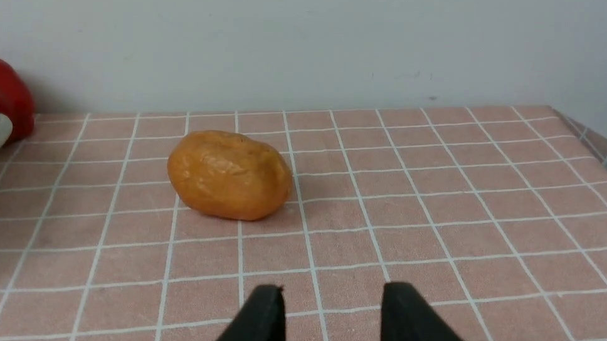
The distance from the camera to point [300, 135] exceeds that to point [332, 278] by 16.4 cm.
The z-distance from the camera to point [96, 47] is 54.8 cm.
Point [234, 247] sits 40.0 cm from the camera.
